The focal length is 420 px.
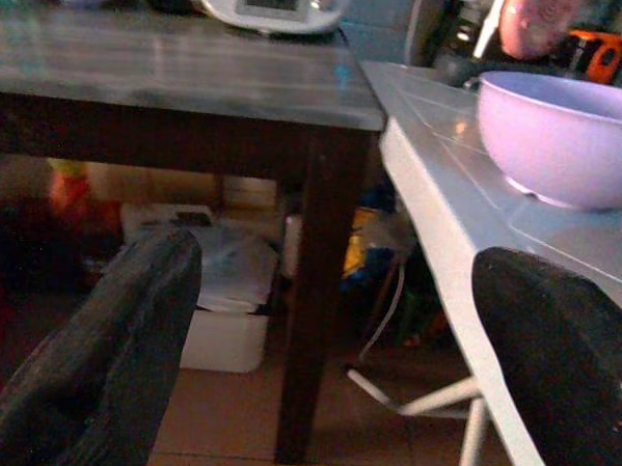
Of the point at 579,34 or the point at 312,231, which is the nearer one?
the point at 312,231

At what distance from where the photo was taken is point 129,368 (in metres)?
0.063

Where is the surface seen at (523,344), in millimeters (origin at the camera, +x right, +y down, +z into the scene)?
(40, 21, 80)

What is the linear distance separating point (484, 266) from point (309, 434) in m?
0.764

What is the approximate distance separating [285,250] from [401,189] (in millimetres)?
674

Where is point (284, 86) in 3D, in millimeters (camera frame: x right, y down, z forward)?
(-29, -159, 453)

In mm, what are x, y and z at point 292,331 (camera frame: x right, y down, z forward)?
(-27, 143, 609)

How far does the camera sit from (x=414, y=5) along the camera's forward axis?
0.728 metres

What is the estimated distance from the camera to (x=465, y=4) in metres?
0.762

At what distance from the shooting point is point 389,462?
855 mm

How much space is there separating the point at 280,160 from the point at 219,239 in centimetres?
55.2

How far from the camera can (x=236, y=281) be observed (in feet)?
2.886

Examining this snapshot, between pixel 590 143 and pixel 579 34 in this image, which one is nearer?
pixel 590 143

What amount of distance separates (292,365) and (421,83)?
455mm

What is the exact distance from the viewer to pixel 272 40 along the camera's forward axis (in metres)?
0.691

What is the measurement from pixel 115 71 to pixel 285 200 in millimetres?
662

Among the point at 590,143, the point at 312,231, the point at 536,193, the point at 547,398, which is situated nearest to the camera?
the point at 547,398

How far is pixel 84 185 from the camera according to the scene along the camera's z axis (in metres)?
1.008

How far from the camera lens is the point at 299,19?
701 mm

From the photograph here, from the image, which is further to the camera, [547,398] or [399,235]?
[399,235]

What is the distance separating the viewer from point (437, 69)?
60.2cm

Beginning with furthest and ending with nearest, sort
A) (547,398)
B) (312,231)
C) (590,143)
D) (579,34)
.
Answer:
(579,34) > (312,231) > (590,143) > (547,398)

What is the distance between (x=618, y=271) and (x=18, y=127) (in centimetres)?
51.2
